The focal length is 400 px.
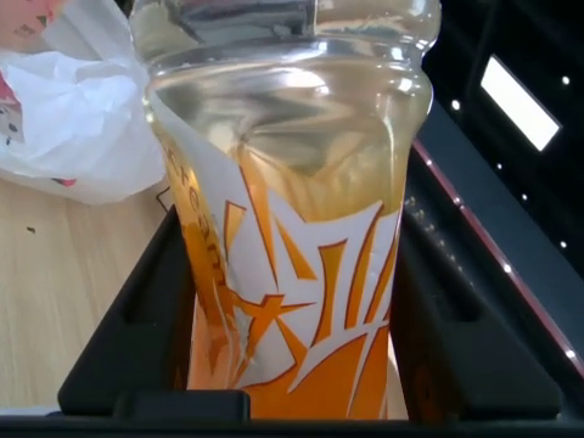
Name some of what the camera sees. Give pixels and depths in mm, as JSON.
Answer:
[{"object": "bottle", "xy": [290, 231], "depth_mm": 78}]

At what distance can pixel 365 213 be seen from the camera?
8.2 centimetres

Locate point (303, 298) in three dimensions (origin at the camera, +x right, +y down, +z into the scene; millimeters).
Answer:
(2, 17, 83)

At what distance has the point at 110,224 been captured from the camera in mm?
357

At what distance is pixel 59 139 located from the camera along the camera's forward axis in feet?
0.673

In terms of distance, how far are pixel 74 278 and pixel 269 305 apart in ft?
0.797

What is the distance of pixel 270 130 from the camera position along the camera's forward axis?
0.076 meters

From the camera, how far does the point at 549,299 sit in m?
1.961

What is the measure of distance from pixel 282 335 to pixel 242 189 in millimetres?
33

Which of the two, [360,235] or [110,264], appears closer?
[360,235]

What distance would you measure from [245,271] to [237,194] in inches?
0.64

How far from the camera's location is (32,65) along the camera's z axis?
0.267 metres

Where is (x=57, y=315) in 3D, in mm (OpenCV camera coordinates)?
(-148, 61, 240)

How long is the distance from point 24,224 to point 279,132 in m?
0.250

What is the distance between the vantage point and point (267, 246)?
0.259 feet

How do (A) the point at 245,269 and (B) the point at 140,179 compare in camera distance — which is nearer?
(A) the point at 245,269

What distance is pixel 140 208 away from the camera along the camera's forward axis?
17.18 inches

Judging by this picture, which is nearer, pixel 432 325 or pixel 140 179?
pixel 432 325
